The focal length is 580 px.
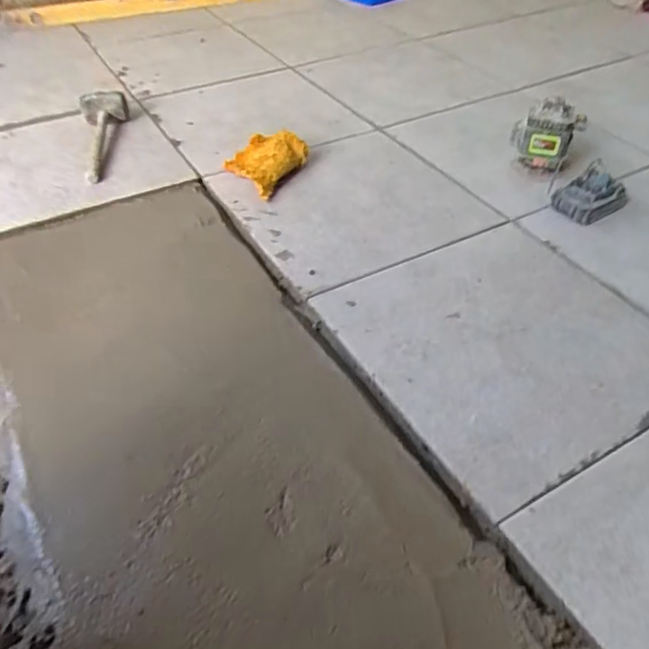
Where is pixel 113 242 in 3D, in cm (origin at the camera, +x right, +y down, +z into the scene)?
(-34.6, -13.5, 94.4)

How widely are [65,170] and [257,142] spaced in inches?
14.33

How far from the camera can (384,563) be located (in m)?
0.56

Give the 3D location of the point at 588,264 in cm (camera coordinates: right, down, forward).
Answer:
(41.6, -9.5, 90.9)

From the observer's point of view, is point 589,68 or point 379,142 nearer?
point 379,142

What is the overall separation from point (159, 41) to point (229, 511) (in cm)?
158.2

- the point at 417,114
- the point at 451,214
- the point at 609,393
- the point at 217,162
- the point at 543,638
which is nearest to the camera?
the point at 543,638

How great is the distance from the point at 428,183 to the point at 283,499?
68.8 centimetres

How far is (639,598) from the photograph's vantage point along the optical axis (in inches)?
21.11

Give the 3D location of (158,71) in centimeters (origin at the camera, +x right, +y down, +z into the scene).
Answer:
(-39.8, -60.5, 137.7)

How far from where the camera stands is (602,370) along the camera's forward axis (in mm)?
734

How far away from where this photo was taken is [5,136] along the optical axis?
48.29 inches

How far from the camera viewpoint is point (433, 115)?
1328 mm

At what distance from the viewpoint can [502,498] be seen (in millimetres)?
613

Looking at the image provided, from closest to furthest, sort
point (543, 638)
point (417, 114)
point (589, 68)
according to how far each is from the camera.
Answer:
point (543, 638)
point (417, 114)
point (589, 68)

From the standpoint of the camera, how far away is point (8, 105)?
4.585 feet

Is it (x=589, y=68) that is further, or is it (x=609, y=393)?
(x=589, y=68)

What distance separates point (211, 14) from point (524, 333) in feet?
4.69

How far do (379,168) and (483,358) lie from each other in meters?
0.49

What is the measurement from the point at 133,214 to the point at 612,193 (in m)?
0.83

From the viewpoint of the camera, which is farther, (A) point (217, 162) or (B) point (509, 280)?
(A) point (217, 162)

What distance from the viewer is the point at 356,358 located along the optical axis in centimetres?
75.9

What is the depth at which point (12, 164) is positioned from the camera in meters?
1.12
